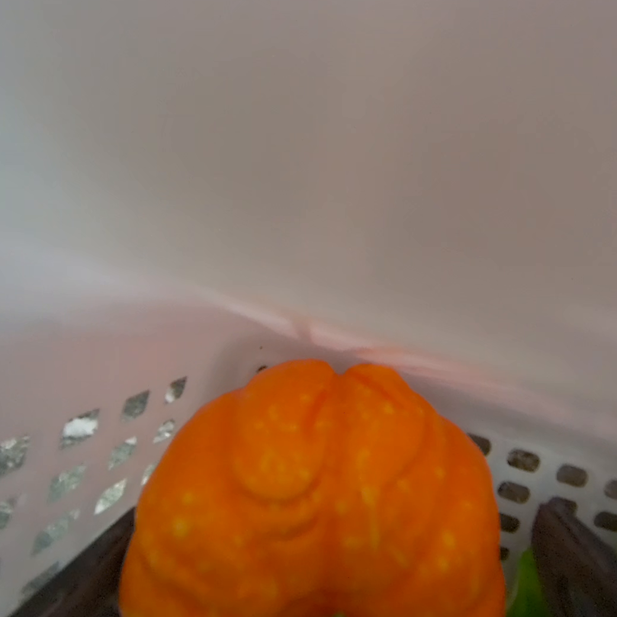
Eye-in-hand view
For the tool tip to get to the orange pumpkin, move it 0.4 centimeters to the left, 2.4 centimeters up and 1.5 centimeters back.
